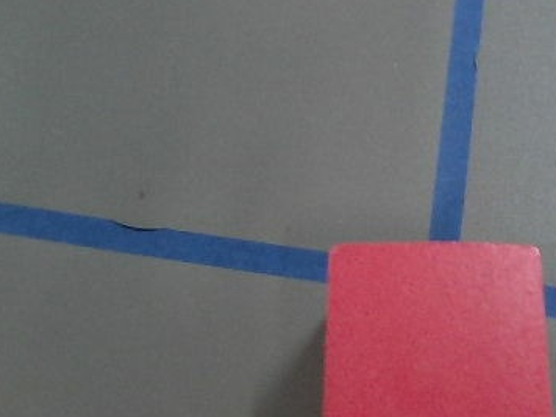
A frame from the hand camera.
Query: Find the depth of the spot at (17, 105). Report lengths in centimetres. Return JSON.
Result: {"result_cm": 25.5}
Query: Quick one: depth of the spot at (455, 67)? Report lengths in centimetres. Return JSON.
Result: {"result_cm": 24.4}
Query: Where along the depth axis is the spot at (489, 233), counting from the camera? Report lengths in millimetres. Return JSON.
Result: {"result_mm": 218}
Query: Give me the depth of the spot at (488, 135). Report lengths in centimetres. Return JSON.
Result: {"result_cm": 23.2}
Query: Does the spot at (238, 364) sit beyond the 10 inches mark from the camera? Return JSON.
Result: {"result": false}
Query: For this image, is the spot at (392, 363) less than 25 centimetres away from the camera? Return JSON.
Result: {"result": true}
